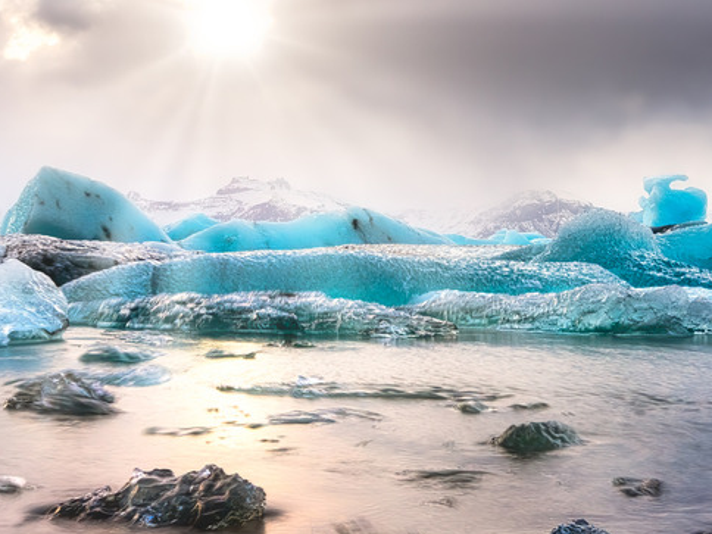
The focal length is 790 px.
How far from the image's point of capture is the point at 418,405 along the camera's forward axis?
99.5 inches

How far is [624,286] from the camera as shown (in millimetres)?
5308

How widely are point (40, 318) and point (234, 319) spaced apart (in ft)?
3.64

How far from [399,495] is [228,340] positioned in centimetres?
311

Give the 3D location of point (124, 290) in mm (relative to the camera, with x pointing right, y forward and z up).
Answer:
(-1766, 6410, -185)

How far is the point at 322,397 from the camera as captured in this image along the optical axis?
2.67 m

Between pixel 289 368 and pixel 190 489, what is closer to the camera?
pixel 190 489

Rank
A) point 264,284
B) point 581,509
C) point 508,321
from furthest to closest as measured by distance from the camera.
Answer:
point 264,284, point 508,321, point 581,509

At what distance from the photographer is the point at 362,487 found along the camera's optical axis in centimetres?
164

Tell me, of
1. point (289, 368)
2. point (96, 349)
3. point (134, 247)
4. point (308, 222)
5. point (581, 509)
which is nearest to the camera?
point (581, 509)

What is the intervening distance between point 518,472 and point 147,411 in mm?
1265

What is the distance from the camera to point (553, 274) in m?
6.51

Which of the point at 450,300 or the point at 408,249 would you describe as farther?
the point at 408,249

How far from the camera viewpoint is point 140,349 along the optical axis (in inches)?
162

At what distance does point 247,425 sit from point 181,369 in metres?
1.18

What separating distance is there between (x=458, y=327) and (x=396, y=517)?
13.1ft

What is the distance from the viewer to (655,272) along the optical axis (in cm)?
726

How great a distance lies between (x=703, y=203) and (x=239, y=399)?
1478cm

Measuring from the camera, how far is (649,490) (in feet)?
5.13

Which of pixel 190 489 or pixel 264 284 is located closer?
pixel 190 489

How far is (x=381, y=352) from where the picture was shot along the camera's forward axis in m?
3.97

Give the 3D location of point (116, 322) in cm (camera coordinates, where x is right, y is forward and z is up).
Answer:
(-160, 565, -38)

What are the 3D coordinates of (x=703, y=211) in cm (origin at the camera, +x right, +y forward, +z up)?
(706, 1545, 114)
